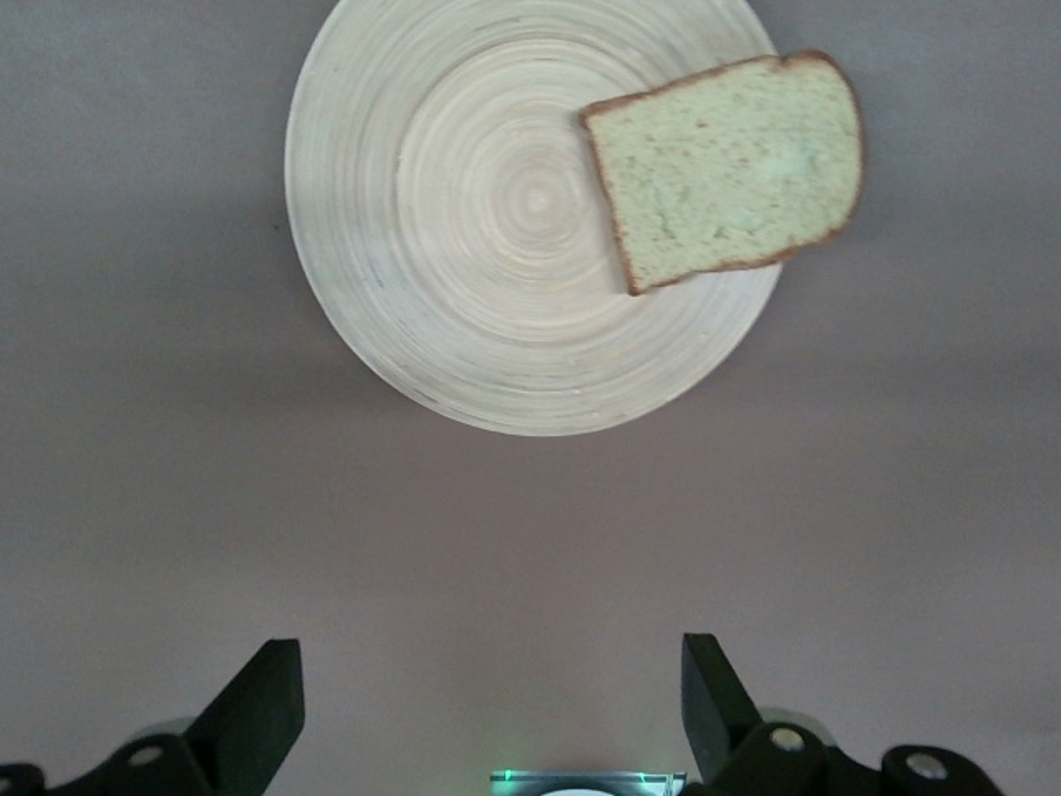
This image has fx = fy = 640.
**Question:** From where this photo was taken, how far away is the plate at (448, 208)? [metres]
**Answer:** 0.409 m

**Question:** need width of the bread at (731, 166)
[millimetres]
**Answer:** 140 mm

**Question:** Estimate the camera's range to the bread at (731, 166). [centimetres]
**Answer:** 35.8 cm

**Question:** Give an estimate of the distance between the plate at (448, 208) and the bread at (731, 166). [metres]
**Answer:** 0.173 m

